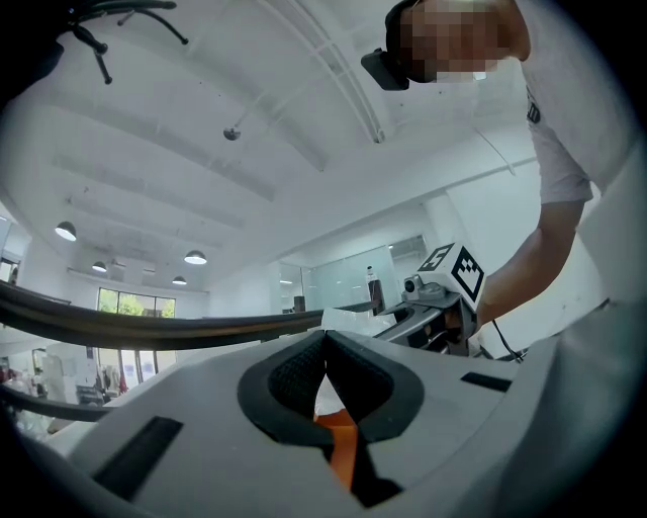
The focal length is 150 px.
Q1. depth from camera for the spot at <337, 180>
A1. 110.2 in

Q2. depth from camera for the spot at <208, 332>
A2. 13.6 in

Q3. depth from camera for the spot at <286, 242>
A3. 130.4 in

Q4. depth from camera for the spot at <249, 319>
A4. 18.7 in

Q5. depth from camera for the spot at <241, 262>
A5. 170.0 in

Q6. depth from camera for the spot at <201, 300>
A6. 239.5 in

